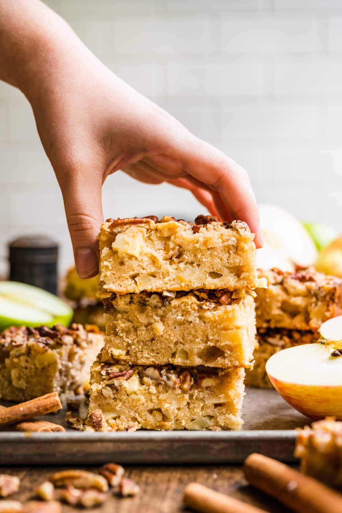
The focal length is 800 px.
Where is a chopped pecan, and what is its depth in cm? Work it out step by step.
Pixel: (79, 479)
Opposite edges: (51, 476), (107, 483)
Size in pixels = sqrt((107 - 51)**2 + (483 - 476)**2) = 56 px
Physical size ~ 2.1 cm
Depth = focal length * physical size / size in pixels = 800 * 2.1 / 56 = 30.0 cm
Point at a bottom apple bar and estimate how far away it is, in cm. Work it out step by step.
Pixel: (164, 398)
Opposite edges: (91, 396), (241, 398)
Size in pixels = sqrt((241 - 91)**2 + (398 - 396)**2) = 150 px
Physical size ~ 7.1 cm
Depth = focal length * physical size / size in pixels = 800 * 7.1 / 150 = 37.9 cm
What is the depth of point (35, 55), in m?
0.428
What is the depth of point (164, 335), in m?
0.375
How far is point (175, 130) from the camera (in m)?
0.412
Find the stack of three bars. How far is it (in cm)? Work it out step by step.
Pixel: (174, 325)
Opposite edges: (159, 428), (188, 223)
Size in pixels = sqrt((188 - 159)**2 + (428 - 223)**2) = 207 px
Physical size ~ 9.6 cm
Depth = focal length * physical size / size in pixels = 800 * 9.6 / 207 = 37.1 cm
